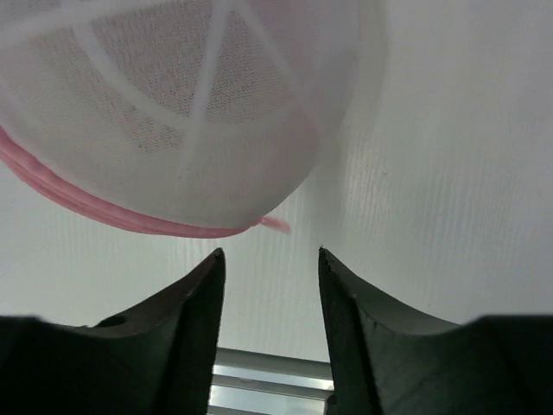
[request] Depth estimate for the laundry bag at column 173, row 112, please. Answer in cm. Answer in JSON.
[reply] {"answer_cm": 19.6}
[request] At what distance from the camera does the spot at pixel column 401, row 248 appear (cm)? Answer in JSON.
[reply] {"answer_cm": 22.3}
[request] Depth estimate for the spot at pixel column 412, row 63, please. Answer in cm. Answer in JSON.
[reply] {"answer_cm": 19.7}
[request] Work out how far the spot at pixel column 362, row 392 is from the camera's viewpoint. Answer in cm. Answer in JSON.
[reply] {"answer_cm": 7.6}
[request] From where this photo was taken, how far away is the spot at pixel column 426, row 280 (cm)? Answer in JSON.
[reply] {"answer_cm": 22.5}
